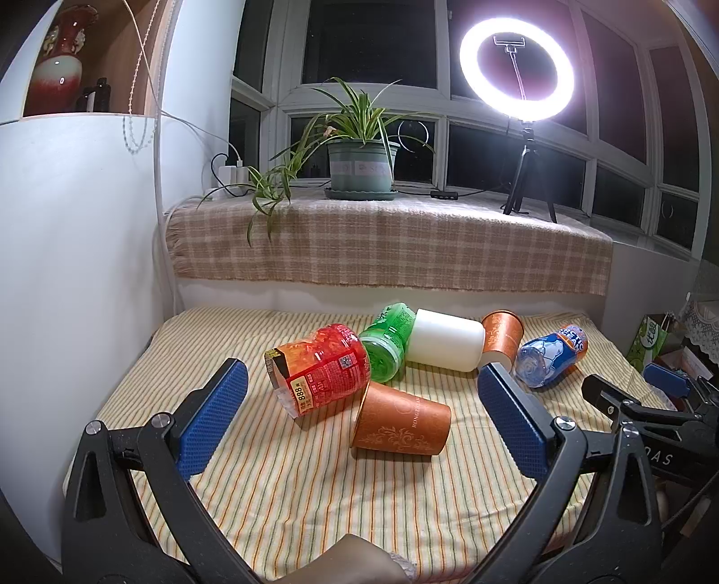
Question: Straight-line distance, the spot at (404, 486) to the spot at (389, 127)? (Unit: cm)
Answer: about 123.5 centimeters

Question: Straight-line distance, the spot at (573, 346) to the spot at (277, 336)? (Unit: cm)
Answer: about 45.5 centimeters

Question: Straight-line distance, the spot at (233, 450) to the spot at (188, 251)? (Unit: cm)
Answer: about 38.2 centimeters

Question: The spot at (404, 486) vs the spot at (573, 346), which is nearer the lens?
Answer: the spot at (404, 486)

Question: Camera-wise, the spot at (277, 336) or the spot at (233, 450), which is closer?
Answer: the spot at (233, 450)

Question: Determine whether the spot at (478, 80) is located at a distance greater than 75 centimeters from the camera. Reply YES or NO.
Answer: NO

